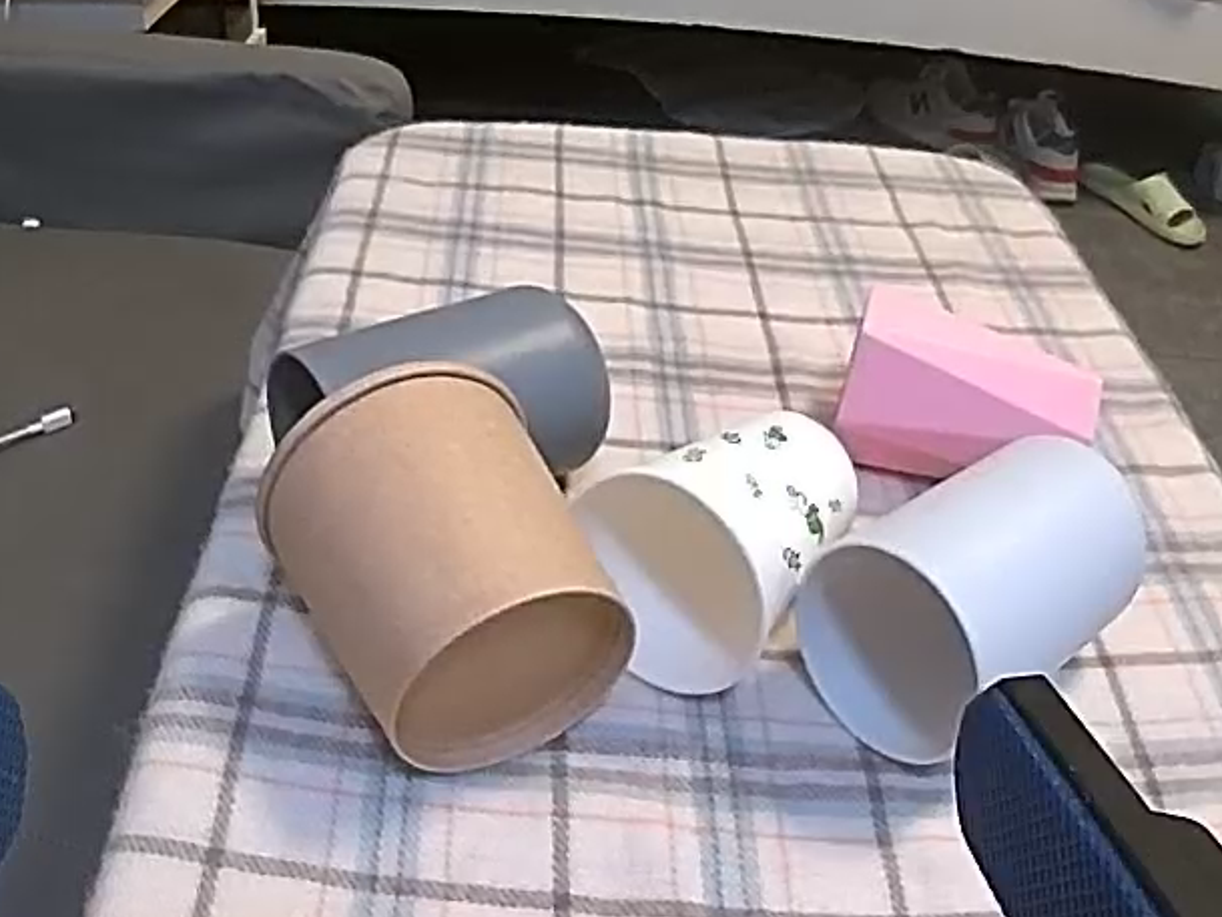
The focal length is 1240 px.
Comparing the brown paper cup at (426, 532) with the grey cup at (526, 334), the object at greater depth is the grey cup.
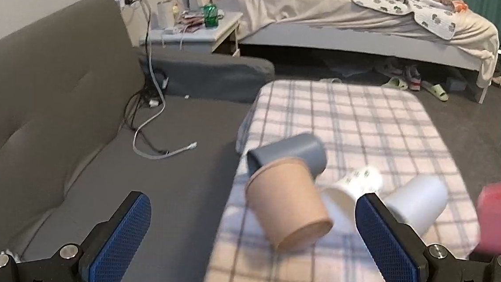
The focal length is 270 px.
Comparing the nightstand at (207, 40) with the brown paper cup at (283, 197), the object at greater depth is the nightstand.
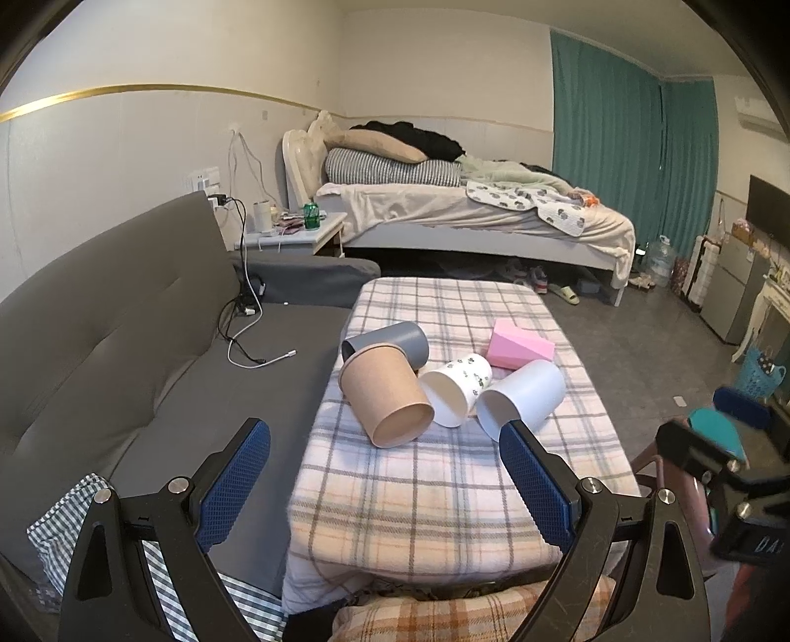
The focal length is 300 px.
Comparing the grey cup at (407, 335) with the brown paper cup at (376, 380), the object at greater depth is the grey cup.
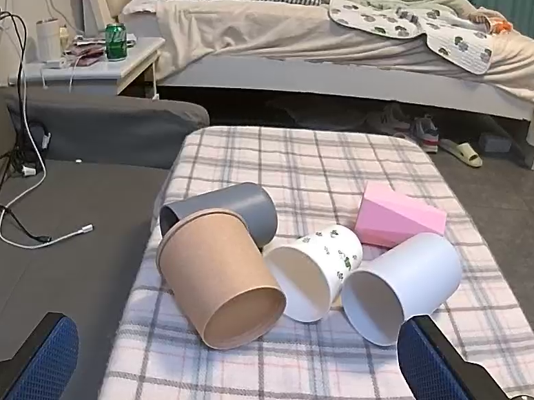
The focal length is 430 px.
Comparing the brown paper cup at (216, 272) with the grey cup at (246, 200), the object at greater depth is the grey cup.
